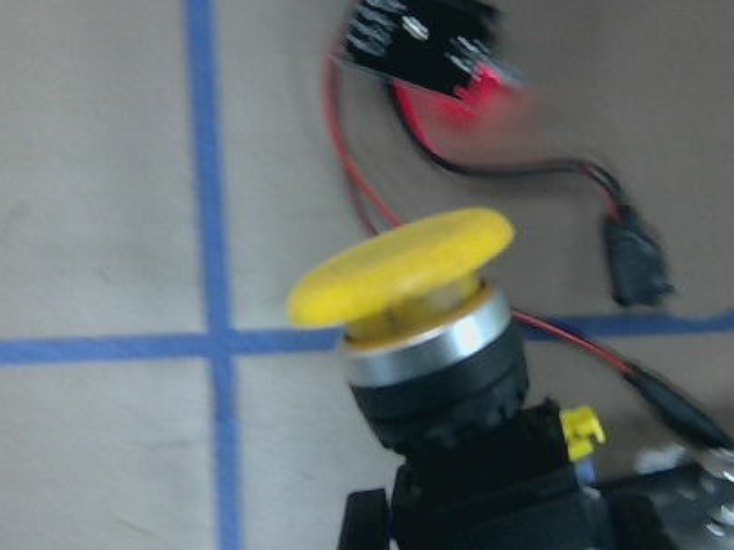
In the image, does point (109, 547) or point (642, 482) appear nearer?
point (642, 482)

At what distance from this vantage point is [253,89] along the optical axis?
297 millimetres

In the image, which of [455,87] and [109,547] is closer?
[455,87]

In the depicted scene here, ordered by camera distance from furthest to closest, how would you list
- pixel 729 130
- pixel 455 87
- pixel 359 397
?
pixel 729 130 > pixel 455 87 > pixel 359 397

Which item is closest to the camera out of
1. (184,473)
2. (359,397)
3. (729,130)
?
(359,397)

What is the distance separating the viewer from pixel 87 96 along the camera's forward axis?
0.974 feet

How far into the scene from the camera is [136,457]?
1.096 ft

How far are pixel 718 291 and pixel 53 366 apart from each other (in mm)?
257

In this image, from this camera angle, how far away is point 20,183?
30.5 cm

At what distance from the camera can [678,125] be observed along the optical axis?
11.99 inches

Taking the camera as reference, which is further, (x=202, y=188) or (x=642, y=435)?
(x=642, y=435)

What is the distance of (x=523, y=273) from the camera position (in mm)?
318

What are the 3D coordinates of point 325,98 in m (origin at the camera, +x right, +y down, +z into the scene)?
(-0.015, -0.063, 0.298)

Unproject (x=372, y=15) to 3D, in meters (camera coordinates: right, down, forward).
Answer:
(0.002, -0.086, 0.276)

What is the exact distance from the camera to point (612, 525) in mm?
146

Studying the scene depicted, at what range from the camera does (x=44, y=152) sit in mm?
302

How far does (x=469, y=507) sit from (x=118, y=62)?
8.39 inches

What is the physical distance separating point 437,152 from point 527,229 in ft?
0.150

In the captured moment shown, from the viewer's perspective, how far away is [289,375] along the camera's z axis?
327 millimetres

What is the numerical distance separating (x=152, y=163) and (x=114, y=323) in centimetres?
6.2

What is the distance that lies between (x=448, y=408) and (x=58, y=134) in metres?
0.205

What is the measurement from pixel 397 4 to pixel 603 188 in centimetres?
10.3

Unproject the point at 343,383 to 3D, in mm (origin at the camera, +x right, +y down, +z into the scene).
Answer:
(-9, 42, 329)
